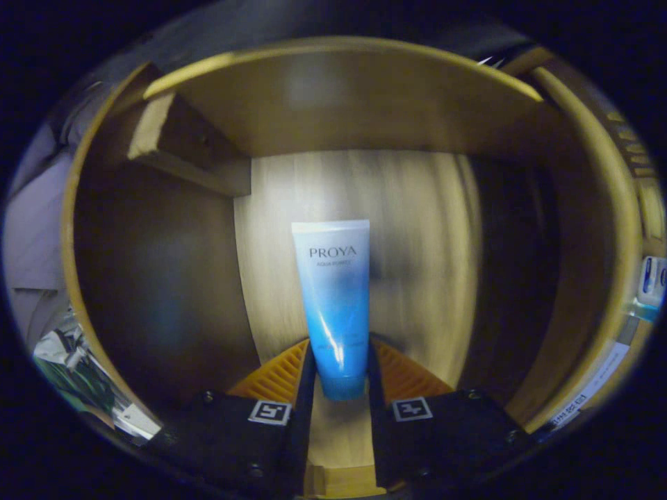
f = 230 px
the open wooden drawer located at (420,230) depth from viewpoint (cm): 14
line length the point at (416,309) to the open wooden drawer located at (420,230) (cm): 6
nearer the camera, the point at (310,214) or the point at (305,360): point at (305,360)
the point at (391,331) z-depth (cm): 15
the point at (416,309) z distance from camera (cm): 14
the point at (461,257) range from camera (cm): 14
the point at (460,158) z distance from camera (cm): 14
